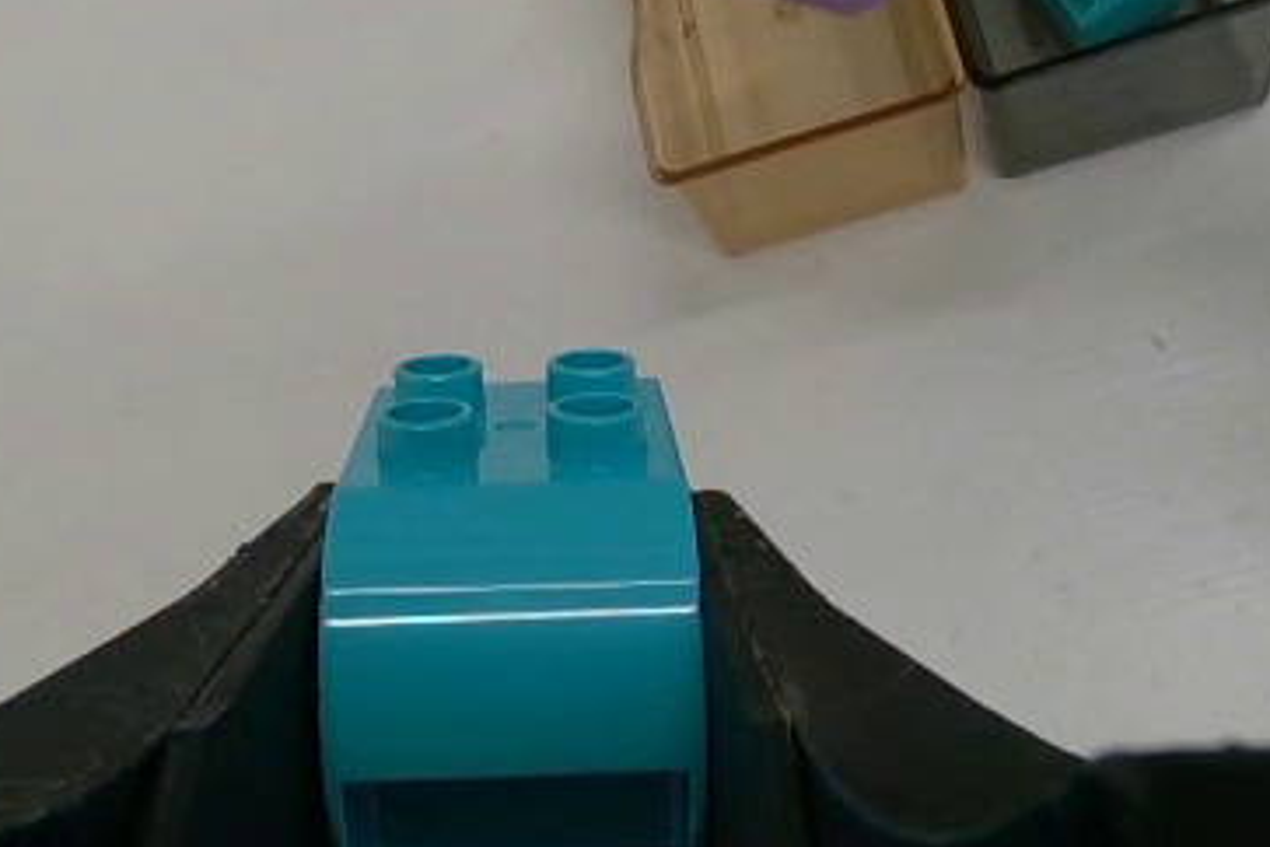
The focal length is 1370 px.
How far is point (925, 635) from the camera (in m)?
0.350
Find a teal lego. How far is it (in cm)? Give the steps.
Location: (512, 628)
Endpoints: (323, 617), (697, 601)
Size in pixels = √((697 − 323)² + (617 − 601)²) = 374 px
Real size ≈ 3.0 cm
Distance = focal length × real size ÷ size in pixels = 1370 × 3.0 ÷ 374 = 11.0 cm
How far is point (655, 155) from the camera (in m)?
0.343
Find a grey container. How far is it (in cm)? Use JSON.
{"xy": [1058, 99], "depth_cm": 33.5}
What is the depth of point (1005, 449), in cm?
35.7
